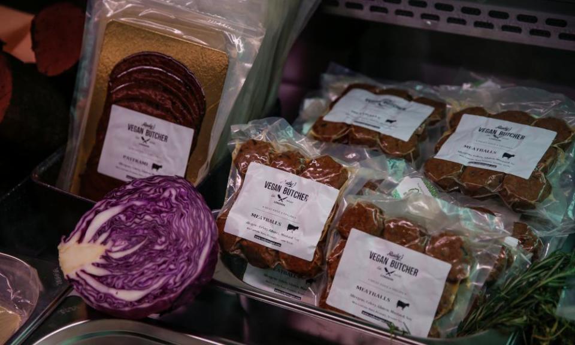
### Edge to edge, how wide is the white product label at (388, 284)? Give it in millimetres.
91 millimetres or so.

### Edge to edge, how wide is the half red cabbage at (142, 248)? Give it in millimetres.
134 millimetres or so.

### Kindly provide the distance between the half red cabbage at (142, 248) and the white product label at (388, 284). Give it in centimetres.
Estimated: 21.4 centimetres.

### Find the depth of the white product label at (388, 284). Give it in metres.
It's about 0.752 metres away.

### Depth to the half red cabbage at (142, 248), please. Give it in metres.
0.745 metres.

